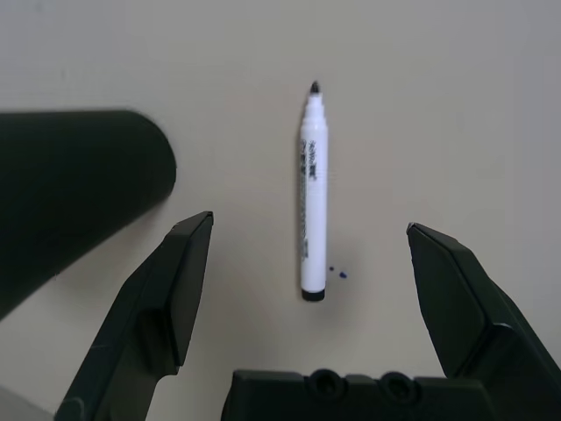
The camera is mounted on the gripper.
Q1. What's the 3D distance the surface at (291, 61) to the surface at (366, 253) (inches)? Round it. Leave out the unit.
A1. 4

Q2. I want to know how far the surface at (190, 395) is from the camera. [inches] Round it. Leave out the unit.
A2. 11

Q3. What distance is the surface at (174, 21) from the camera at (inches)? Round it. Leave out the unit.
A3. 7

